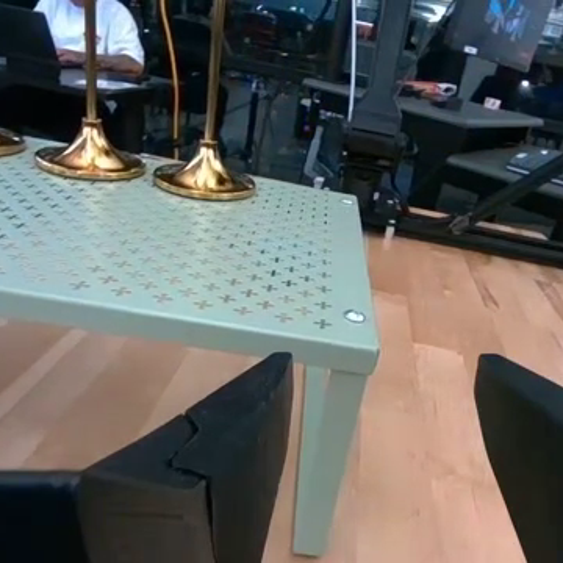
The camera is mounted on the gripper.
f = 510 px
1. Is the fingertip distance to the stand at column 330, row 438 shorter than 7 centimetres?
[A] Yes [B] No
[B]
